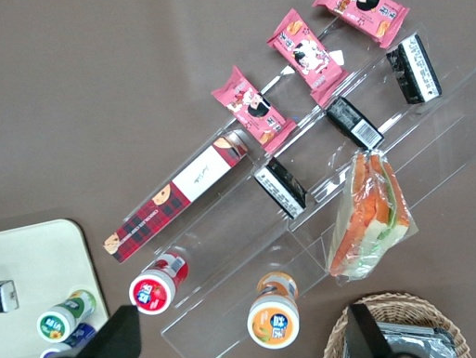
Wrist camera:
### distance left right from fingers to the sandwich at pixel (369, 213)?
103 mm to the right or so.

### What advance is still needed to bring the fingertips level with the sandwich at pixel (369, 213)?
Around 182 mm to go.

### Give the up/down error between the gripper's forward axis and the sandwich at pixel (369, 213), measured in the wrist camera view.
Move 3 mm up.

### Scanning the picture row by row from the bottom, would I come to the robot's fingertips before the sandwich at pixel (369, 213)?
Yes.

